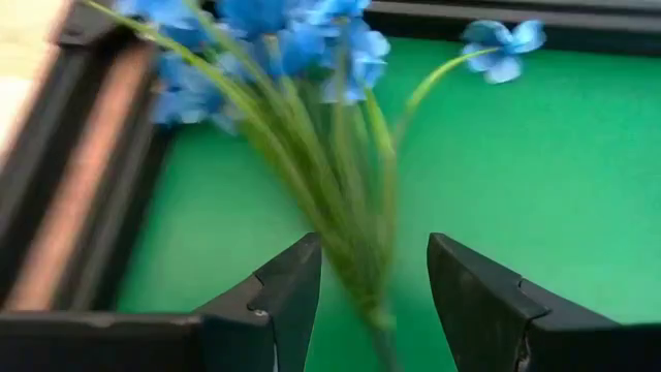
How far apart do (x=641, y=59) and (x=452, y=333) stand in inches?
8.32

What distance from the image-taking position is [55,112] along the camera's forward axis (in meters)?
0.18

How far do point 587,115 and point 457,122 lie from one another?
0.07 meters

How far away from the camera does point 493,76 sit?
0.19 m

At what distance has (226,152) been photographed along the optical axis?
18.8 cm

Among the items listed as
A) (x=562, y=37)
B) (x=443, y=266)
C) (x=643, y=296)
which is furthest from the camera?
(x=562, y=37)

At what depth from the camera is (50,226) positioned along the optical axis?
17.6 centimetres

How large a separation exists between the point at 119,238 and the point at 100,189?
0.03 meters

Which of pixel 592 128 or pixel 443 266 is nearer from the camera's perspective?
pixel 443 266

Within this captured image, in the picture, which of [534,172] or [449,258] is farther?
[534,172]

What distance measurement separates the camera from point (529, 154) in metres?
0.17

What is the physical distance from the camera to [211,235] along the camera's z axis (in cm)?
17.4

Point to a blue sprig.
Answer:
[309, 114]

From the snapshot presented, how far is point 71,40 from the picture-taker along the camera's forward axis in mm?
197

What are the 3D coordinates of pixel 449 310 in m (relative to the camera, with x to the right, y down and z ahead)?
(0.025, 0.026, 0.071)

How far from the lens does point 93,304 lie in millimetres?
159

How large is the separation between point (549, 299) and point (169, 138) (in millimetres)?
196

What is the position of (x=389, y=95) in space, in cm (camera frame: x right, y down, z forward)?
(3.2, -5.4, 19.0)
